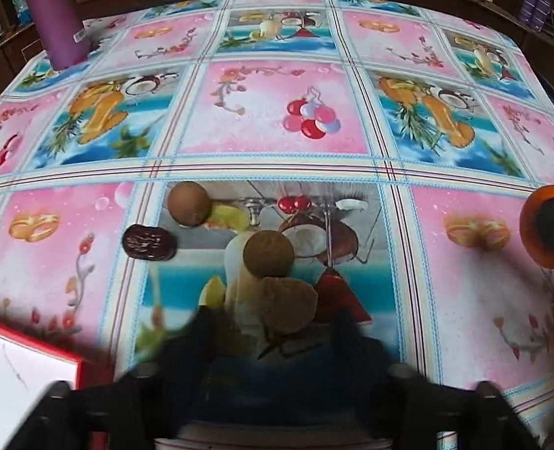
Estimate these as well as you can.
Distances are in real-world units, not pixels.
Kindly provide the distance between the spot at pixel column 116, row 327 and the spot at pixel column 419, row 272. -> 153mm.
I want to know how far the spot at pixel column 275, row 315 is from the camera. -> 117mm.
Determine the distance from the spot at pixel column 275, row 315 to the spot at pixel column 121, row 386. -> 66mm.
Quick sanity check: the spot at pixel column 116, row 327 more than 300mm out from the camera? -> Nope.
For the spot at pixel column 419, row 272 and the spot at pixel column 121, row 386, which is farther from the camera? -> The spot at pixel column 419, row 272.
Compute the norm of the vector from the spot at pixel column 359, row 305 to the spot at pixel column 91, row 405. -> 116mm.
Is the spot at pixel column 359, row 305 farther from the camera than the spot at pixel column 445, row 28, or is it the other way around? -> The spot at pixel column 445, row 28.
